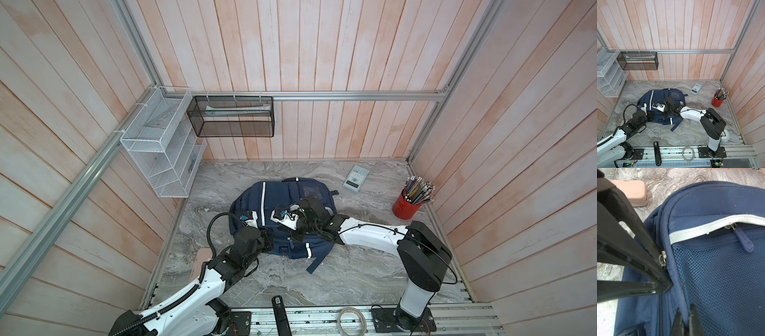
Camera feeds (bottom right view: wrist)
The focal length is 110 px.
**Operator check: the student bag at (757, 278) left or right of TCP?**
Right.

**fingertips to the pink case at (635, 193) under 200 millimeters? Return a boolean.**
False

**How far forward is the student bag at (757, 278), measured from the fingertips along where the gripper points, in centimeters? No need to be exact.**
3 centimeters.

